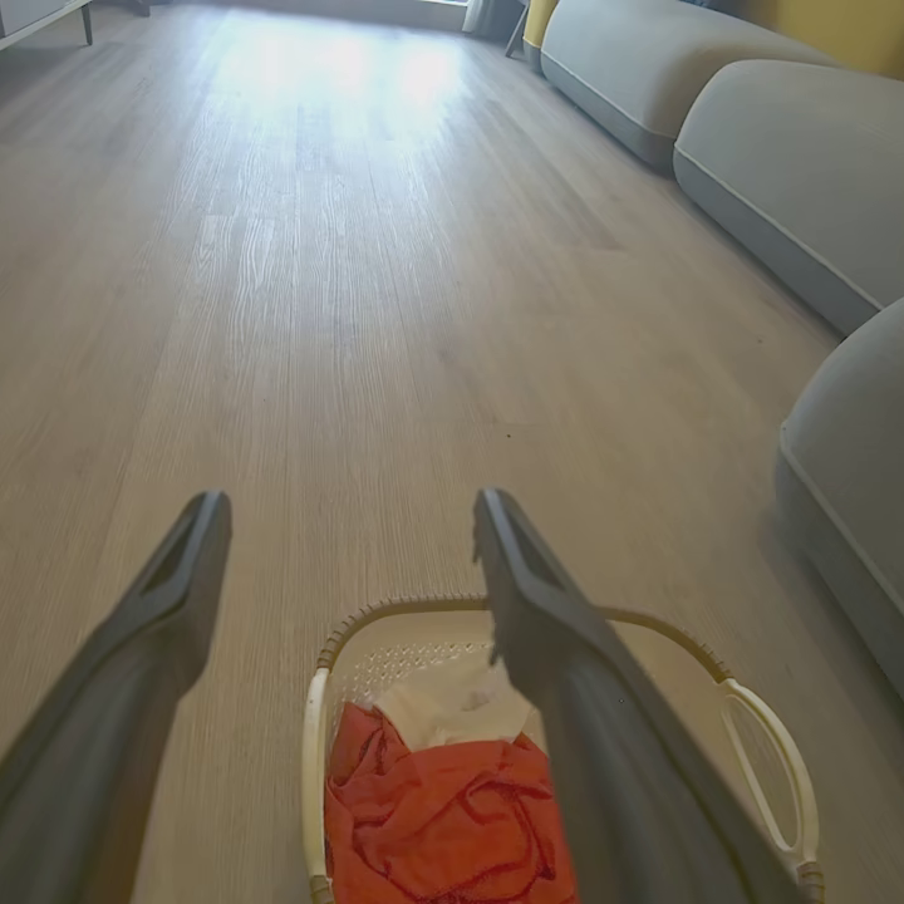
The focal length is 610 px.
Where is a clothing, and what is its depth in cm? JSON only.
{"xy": [455, 704], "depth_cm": 47.2}
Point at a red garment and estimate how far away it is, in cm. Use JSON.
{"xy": [443, 833], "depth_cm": 43.0}
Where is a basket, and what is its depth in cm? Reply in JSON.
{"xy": [404, 635], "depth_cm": 44.8}
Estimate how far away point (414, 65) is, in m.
2.455
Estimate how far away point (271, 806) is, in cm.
47.5
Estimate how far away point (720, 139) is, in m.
1.411
